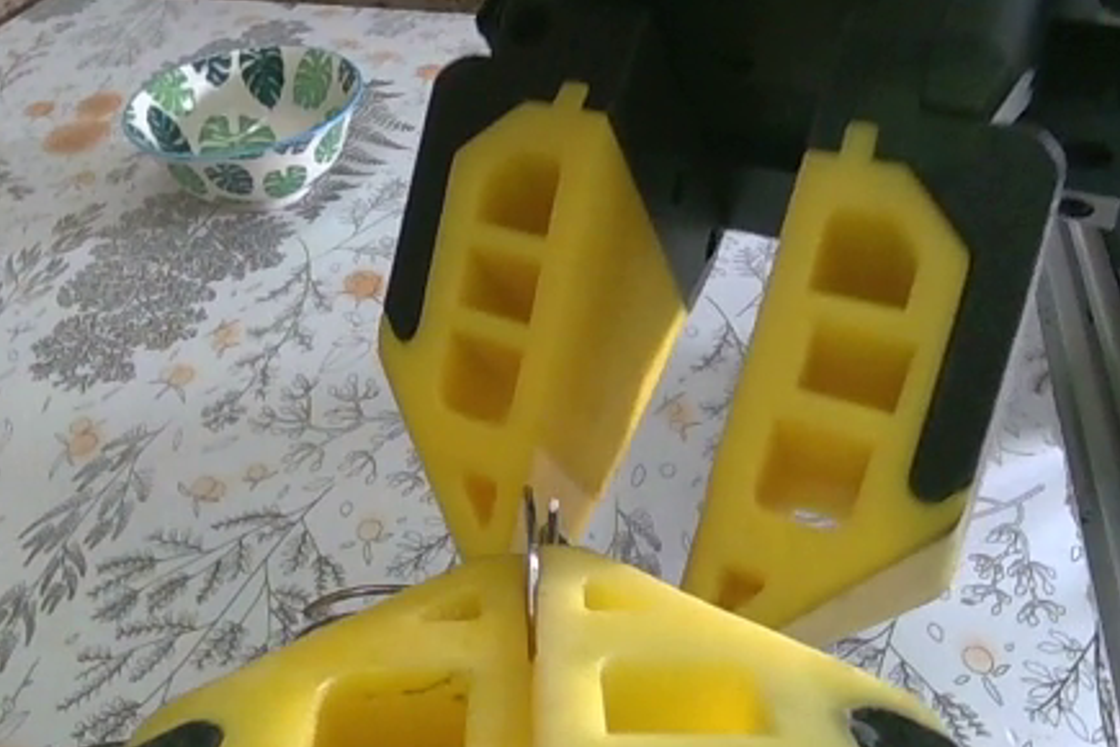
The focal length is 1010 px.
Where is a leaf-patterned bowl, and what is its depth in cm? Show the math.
Location: (245, 124)
Opposite edges: (122, 127), (346, 127)
Size in pixels = 346 - 122 = 224 px
Physical size ~ 11.4 cm
Distance = focal length * physical size / size in pixels = 1010 * 11.4 / 224 = 51.4 cm
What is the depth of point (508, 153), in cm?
12.7
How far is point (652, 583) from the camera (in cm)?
8.3
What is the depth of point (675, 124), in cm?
14.4
